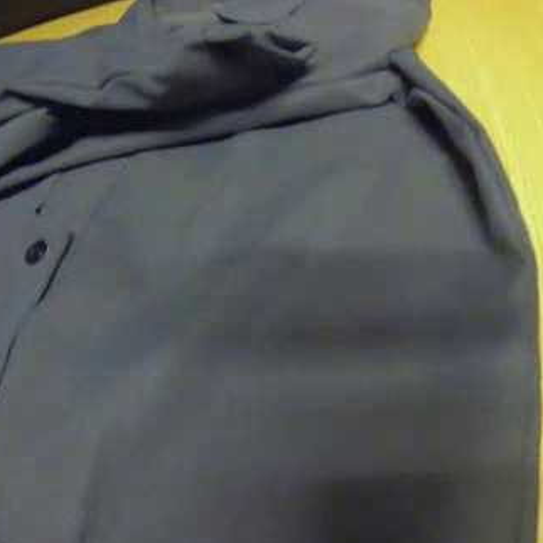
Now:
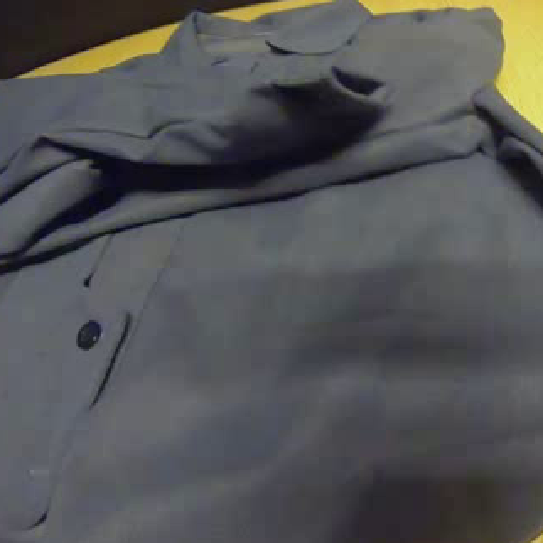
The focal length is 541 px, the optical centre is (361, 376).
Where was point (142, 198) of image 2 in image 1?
[91, 141]
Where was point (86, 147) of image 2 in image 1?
[45, 97]
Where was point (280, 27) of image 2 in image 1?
[230, 0]
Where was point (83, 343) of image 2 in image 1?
[30, 258]
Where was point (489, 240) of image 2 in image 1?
[388, 171]
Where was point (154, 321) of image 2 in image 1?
[93, 238]
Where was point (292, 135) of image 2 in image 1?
[221, 83]
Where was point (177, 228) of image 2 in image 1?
[119, 165]
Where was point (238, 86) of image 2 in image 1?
[178, 43]
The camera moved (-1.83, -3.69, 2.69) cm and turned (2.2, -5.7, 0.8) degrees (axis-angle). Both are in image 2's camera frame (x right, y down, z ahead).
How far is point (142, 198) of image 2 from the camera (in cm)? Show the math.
Same point in image 1: (91, 141)
Lens distortion: too large to triangulate
Estimated depth ≈ 25.2 cm
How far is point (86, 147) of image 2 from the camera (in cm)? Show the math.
Same point in image 1: (45, 97)
Lens distortion: too large to triangulate
Estimated depth ≈ 21.4 cm
